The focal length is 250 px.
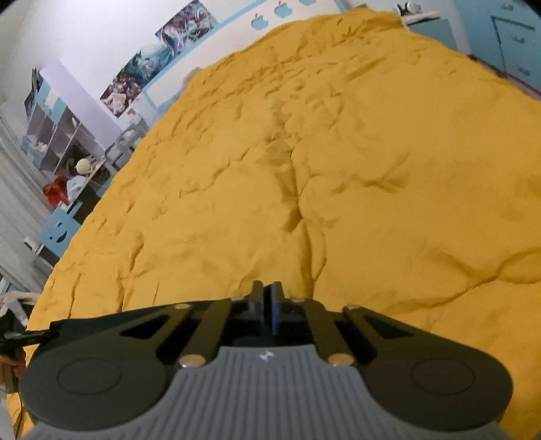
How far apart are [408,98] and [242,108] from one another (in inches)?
21.13

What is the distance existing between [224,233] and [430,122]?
25.8 centimetres

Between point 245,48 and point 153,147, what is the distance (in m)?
0.713

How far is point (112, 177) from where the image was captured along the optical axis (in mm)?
1882

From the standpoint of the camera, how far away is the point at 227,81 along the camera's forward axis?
3.463 ft

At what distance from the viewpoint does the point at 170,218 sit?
16.75 inches

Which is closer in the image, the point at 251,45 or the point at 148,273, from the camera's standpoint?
the point at 148,273

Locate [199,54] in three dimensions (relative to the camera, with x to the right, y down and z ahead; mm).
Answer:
(-486, -1214, 1418)

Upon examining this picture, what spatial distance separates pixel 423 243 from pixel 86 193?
2.768 m

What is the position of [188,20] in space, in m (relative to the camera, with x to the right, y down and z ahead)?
(-0.560, -1.443, 1.245)

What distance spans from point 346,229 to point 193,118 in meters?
1.099

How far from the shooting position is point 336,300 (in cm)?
15.1

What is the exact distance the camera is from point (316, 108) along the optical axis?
39.7 cm

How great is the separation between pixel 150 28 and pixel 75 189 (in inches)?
68.07

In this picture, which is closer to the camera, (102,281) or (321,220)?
(321,220)

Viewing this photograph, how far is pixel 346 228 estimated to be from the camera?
0.184m

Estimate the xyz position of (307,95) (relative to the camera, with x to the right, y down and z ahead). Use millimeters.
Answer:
(80, -270, 463)

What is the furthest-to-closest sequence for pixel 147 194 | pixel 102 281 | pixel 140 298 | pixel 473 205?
1. pixel 147 194
2. pixel 102 281
3. pixel 140 298
4. pixel 473 205

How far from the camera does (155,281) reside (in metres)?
0.309

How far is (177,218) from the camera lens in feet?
1.327

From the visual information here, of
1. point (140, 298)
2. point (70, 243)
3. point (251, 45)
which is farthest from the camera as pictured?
point (251, 45)

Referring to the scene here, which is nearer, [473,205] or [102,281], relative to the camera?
[473,205]

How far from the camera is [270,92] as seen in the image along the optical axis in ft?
2.157
